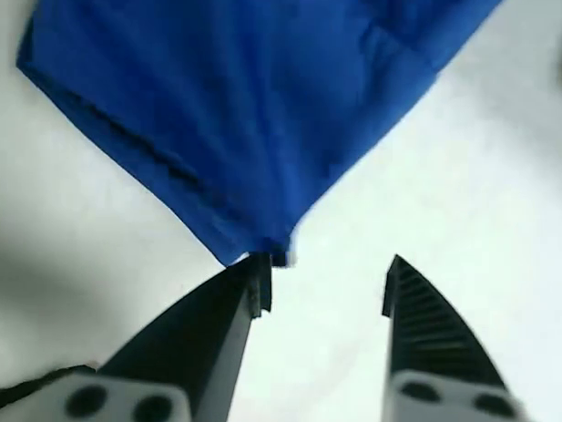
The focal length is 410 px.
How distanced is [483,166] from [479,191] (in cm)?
1.1

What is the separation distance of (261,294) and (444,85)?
0.11 meters

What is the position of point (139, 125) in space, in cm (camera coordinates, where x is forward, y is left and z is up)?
(16.1, 5.4, 3.3)

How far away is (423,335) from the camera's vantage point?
0.307ft

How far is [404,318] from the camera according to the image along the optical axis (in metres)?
0.10

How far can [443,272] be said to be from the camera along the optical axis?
0.19 metres

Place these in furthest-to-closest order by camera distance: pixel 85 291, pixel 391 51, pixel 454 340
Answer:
pixel 85 291, pixel 391 51, pixel 454 340

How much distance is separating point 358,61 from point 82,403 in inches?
5.37

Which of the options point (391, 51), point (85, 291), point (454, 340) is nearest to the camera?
point (454, 340)

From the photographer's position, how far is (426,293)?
11.3 centimetres

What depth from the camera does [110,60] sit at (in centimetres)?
15.3

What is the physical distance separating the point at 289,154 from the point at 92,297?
10.8cm

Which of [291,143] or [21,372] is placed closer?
[291,143]

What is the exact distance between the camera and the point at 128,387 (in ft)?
0.25

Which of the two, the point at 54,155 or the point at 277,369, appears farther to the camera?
the point at 277,369

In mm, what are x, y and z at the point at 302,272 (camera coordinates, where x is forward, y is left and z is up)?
(185, -10, -28)

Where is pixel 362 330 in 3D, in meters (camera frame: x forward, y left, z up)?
(0.195, -0.039, -0.057)

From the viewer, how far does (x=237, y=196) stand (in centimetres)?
16.9

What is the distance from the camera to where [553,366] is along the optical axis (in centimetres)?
20.5

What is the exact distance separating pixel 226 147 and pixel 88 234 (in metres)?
0.07

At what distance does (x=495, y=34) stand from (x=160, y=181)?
141mm

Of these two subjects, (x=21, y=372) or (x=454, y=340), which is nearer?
(x=454, y=340)

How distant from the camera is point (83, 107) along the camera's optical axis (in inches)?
6.25
